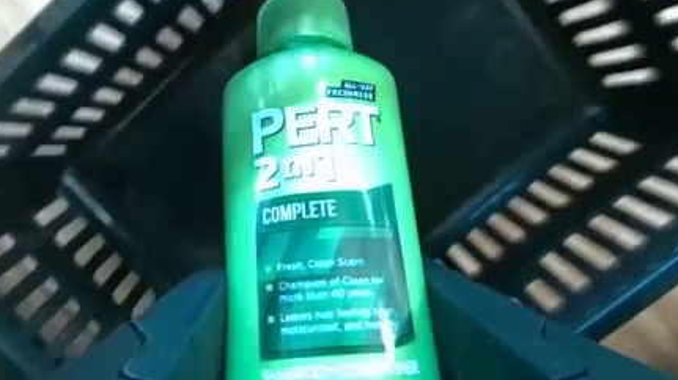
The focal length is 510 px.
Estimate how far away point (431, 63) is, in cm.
13.7
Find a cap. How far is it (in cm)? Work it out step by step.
Position in the image: (302, 13)
Edge pixels: (257, 23), (346, 15)
Size in the image = sqrt((346 - 257)^2 + (23 - 15)^2) = 89 px
Physical size: about 2.0 cm
Depth = focal length * physical size / size in the image = 510 * 2.0 / 89 = 11.5 cm
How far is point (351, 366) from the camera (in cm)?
7.8
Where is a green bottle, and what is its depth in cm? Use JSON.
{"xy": [334, 374], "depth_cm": 7.8}
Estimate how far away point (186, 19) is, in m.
0.120
